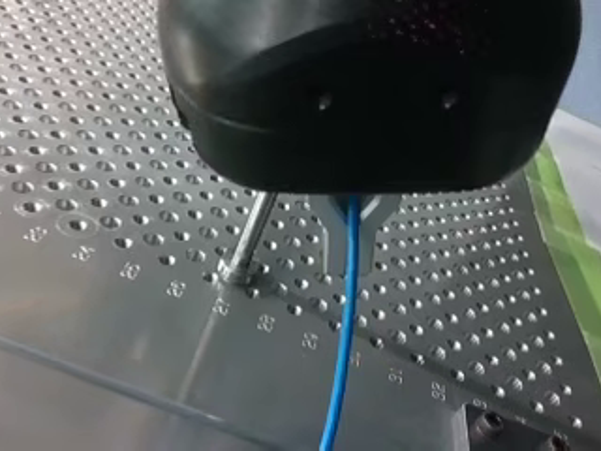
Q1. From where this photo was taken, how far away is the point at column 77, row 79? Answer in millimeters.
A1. About 346 millimeters.

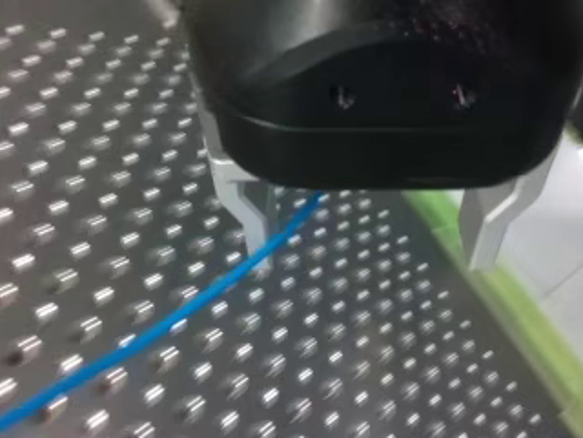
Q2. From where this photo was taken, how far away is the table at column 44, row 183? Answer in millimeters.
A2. About 220 millimeters.

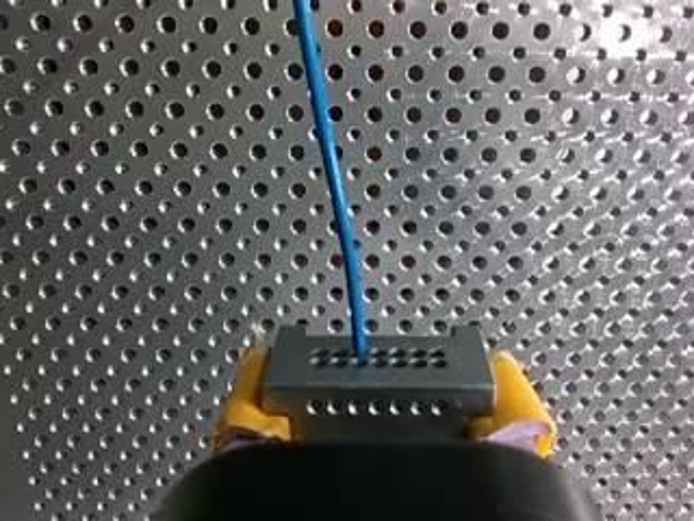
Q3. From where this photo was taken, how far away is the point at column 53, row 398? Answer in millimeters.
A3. About 399 millimeters.

